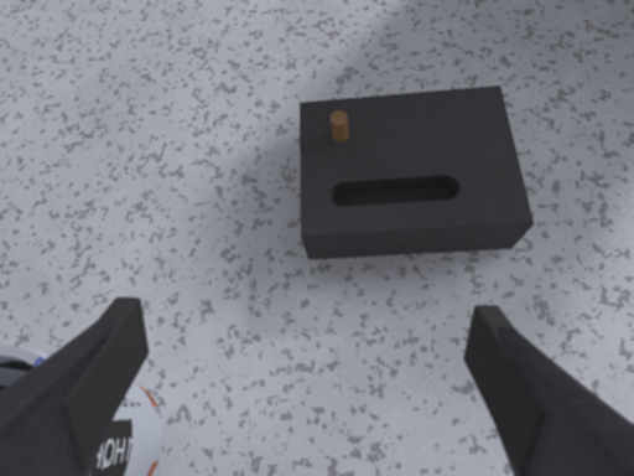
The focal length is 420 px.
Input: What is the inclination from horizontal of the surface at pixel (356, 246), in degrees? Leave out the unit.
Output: 90
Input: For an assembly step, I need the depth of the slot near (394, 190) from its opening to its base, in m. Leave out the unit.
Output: 0.009
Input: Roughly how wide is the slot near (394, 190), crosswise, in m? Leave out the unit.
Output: 0.010
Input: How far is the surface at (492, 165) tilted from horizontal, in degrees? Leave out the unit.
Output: 0
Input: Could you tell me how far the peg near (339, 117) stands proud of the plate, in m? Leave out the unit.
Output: 0.011
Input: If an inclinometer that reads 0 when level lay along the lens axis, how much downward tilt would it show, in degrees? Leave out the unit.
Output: 67
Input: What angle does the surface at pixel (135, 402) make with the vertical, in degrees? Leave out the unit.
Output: 5
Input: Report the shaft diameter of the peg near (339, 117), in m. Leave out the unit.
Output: 0.006
